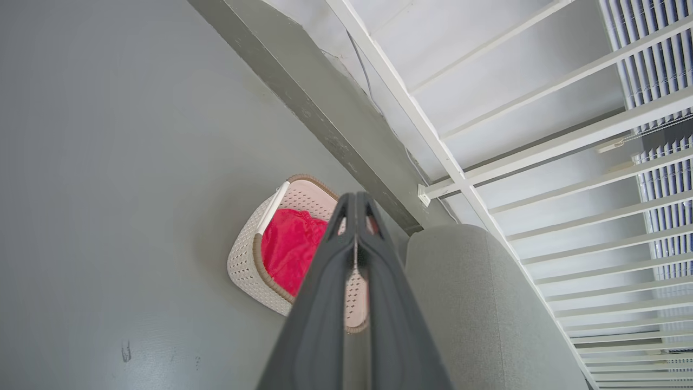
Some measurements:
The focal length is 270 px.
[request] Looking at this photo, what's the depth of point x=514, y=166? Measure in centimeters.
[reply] 87.4
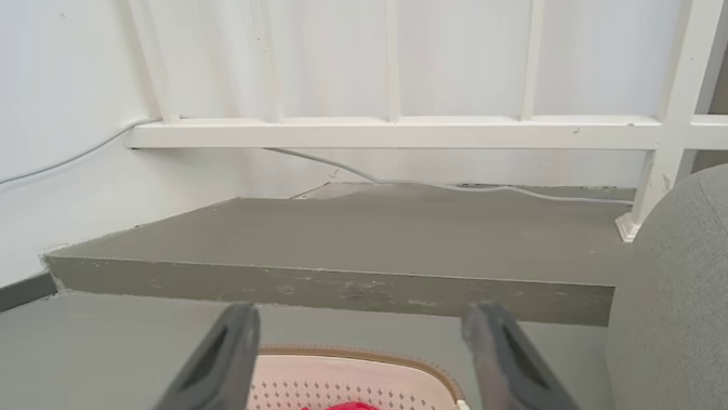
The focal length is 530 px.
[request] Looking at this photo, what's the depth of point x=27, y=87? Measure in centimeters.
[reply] 82.1
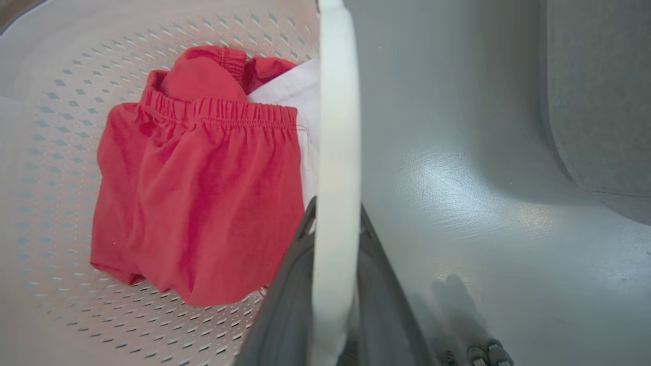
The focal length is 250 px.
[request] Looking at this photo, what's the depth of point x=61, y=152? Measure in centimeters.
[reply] 20.3
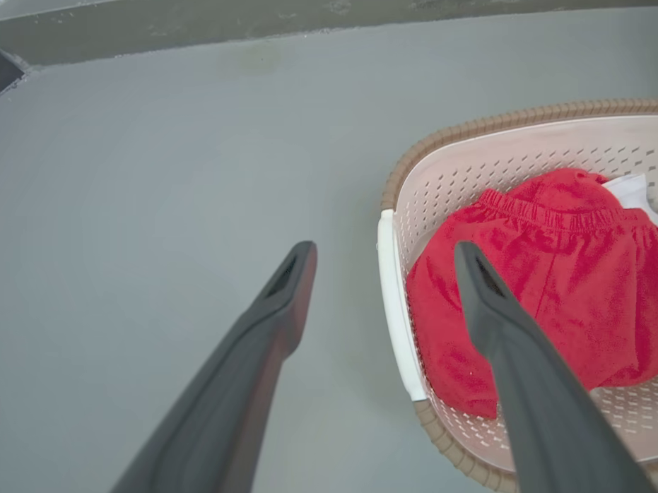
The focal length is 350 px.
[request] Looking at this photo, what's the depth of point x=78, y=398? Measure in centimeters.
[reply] 36.3
